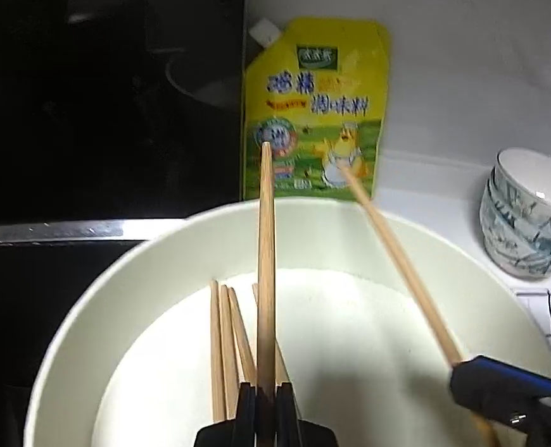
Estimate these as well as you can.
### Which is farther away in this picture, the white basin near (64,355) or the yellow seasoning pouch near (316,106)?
the yellow seasoning pouch

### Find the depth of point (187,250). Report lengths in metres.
0.234 m

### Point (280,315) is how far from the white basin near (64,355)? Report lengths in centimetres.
13.9 cm

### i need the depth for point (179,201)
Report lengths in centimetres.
30.9 cm

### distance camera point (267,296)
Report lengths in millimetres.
144 mm

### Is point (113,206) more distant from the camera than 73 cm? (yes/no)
no

